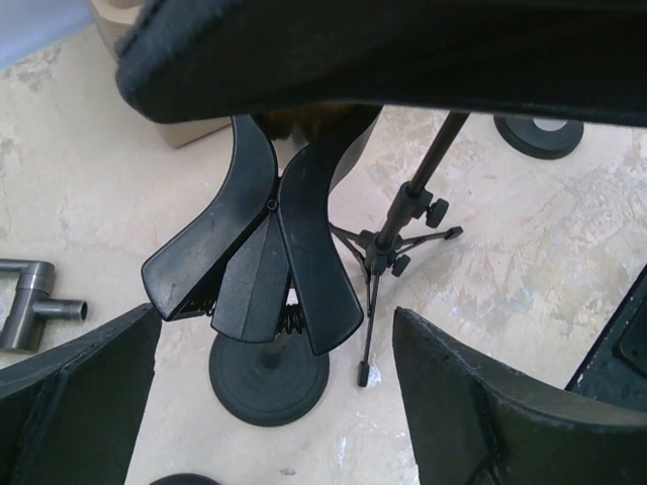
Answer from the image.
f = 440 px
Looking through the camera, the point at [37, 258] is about 41.3 cm away.
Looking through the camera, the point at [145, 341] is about 13.1 cm away.
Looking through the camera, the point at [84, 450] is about 9.2 cm away.
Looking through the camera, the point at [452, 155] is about 53.0 cm away.
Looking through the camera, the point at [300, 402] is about 37.7 cm away.
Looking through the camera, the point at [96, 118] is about 49.1 cm away.
